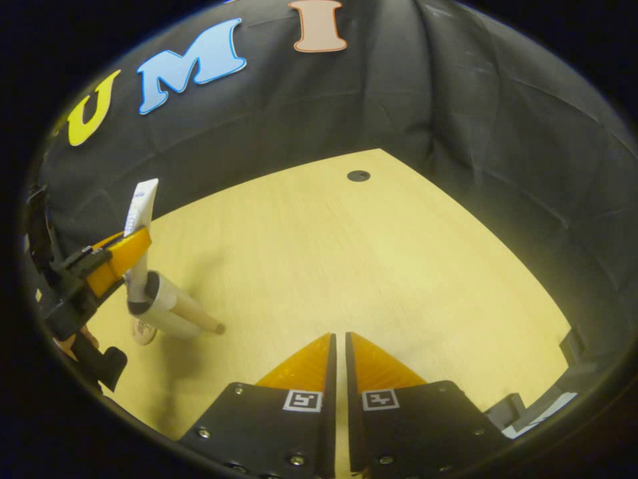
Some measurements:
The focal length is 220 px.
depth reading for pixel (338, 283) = 30.0cm
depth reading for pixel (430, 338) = 21.0cm
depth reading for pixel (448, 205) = 38.0cm
